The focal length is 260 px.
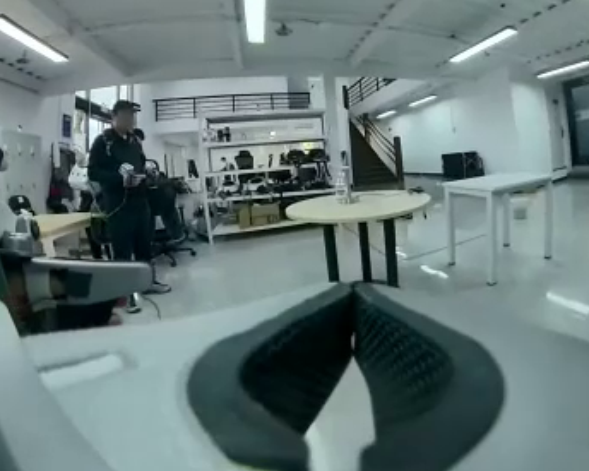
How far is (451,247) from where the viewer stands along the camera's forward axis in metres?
2.081

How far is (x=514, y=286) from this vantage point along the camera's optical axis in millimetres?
1543

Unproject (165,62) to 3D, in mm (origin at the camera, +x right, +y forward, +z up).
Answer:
(-2223, 3468, 2562)

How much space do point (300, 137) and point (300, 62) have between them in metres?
1.392

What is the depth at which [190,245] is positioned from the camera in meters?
3.936

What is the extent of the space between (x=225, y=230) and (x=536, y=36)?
588.5 cm

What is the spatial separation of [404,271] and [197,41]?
12.560 feet

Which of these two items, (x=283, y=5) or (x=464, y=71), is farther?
(x=464, y=71)

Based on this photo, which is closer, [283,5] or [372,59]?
[283,5]

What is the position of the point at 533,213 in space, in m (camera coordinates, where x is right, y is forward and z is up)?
(3.377, 2.792, 0.098)

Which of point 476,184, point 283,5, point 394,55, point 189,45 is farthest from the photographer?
point 394,55

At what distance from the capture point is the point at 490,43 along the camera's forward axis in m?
2.044

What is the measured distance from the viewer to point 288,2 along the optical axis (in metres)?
2.130

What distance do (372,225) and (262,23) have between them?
10.079 ft

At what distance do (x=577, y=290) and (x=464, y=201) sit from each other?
3525 millimetres

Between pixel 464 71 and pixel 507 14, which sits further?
pixel 464 71

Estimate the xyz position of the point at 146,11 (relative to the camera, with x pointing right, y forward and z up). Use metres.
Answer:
(-1.807, 2.075, 2.257)

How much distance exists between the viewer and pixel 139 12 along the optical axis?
2087 millimetres

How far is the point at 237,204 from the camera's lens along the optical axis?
14.088ft

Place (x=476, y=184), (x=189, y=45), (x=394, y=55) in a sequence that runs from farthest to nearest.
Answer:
(x=394, y=55) > (x=189, y=45) > (x=476, y=184)

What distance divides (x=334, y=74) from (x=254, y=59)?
142.4 centimetres

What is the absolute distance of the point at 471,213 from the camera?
11.391 ft

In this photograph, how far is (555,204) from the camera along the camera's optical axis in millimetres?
2862
